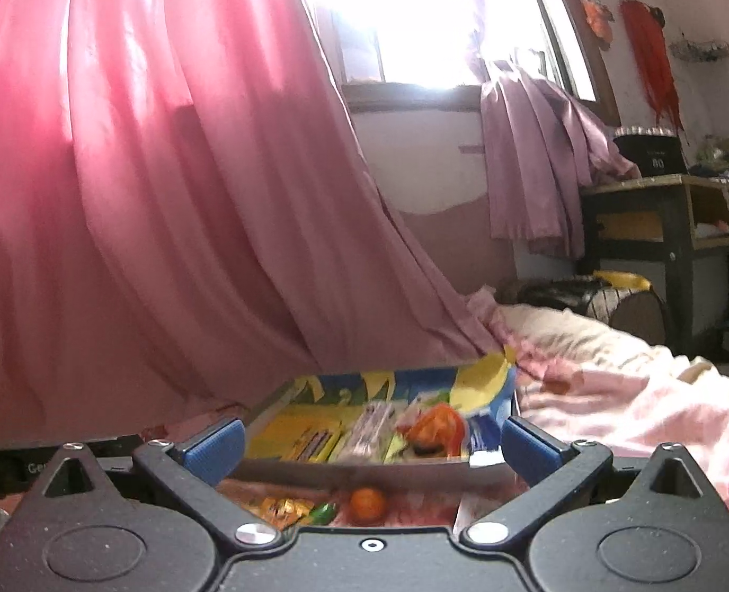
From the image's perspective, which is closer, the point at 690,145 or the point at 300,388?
the point at 300,388

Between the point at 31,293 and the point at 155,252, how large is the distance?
285 mm

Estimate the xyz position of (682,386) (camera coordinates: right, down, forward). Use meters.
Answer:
(0.347, 0.091, 0.321)

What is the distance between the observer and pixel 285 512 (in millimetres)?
347

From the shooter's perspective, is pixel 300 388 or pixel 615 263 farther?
pixel 615 263

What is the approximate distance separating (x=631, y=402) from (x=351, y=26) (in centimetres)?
100.3

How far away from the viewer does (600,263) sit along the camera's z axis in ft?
2.998

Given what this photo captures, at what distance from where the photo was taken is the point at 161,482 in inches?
2.63

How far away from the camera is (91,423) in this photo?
0.565 metres

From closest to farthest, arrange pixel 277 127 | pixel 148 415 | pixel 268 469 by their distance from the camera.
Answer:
pixel 268 469, pixel 148 415, pixel 277 127

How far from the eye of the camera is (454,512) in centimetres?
32.0

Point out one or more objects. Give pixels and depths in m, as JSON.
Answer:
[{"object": "dark desk", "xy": [686, 224], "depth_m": 0.623}, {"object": "small orange ball", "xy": [367, 503], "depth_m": 0.338}, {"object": "black basket", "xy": [580, 293], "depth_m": 0.672}, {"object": "tray", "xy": [347, 471], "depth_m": 0.372}]

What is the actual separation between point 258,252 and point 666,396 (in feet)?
2.191

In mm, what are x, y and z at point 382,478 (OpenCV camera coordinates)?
(17, 179, 362)

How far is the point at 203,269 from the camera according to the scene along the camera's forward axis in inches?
27.84

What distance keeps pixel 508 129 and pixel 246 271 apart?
0.697 metres

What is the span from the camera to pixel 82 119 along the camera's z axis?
1.805 ft

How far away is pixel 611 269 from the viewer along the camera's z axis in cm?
86.8
